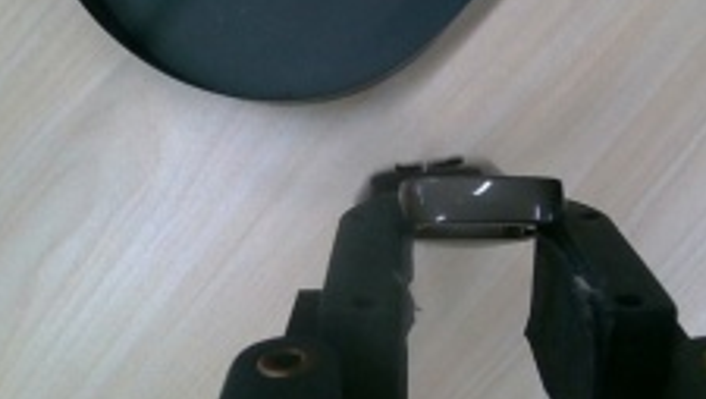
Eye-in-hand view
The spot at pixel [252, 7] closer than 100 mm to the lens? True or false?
False.
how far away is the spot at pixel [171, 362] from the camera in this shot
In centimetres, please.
Maybe 25.9 cm.
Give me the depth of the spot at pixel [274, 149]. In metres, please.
Maybe 0.252 m.
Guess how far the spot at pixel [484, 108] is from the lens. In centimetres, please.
The spot at pixel [484, 108] sits about 24.8 cm away.
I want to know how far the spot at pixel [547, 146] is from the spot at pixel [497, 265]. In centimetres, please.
Straight line: 4.8 cm.
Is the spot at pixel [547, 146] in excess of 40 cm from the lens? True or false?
False.
